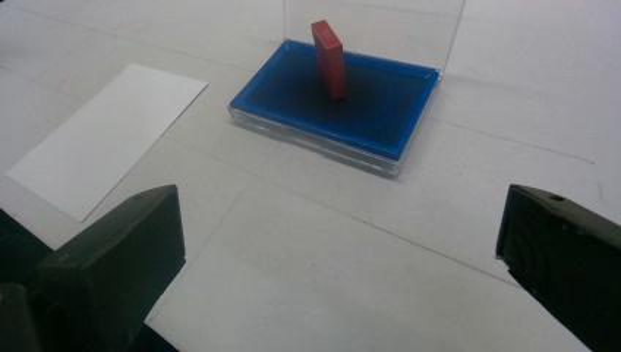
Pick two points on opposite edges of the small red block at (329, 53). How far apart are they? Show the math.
True size ≈ 5.0 cm
Edge pixels: (324, 20), (338, 98)
Size in the image = √((338 − 324)² + (98 − 20)²) = 79 px
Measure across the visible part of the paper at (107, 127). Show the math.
True size ≈ 14.6 cm
Edge pixels: (43, 198), (159, 72)
Size in the image = √((159 − 43)² + (198 − 72)²) = 171 px
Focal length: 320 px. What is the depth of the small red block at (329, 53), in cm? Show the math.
Depth = focal length × true size / size in the image = 320 × 5.0 / 79 = 20.3 cm
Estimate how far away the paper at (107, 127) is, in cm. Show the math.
Depth = focal length × true size / size in the image = 320 × 14.6 / 171 = 27.3 cm
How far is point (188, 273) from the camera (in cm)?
18.9
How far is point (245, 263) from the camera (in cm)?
18.7
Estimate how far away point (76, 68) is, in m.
0.34
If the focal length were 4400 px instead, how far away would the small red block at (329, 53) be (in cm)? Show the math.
Depth = focal length × true size / size in the image = 4400 × 5.0 / 79 = 278.5 cm
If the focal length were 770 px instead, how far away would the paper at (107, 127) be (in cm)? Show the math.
Depth = focal length × true size / size in the image = 770 × 14.6 / 171 = 65.7 cm
